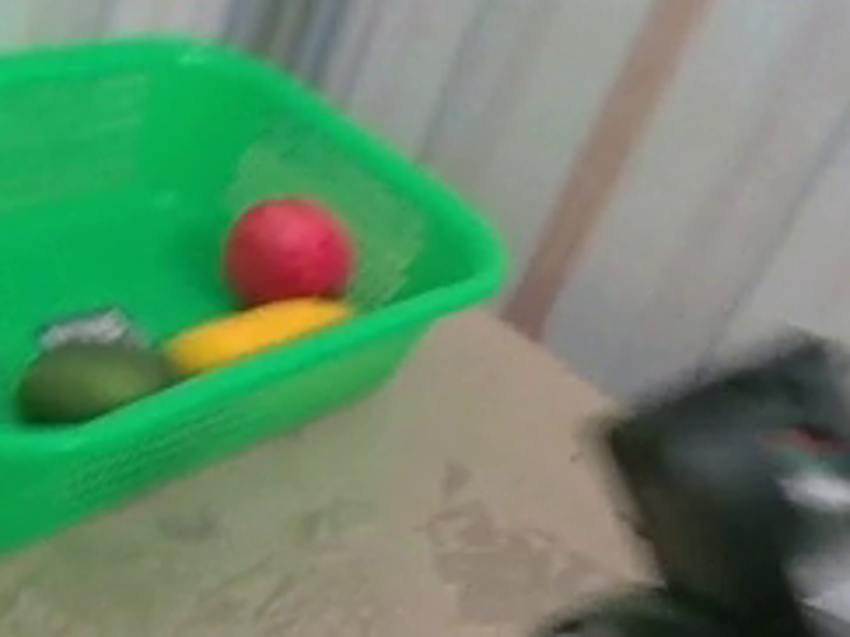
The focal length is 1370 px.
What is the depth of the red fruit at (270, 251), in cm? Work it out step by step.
True size ≈ 6.8 cm
Opposite edges: (227, 257), (352, 242)
Apparent size = √((352 - 227)² + (257 - 242)²) = 126 px
Depth = focal length · true size / apparent size = 1370 · 6.8 / 126 = 73.9 cm
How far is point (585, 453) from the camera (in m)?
0.766
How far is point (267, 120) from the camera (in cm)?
80.2
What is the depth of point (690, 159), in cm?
81.4
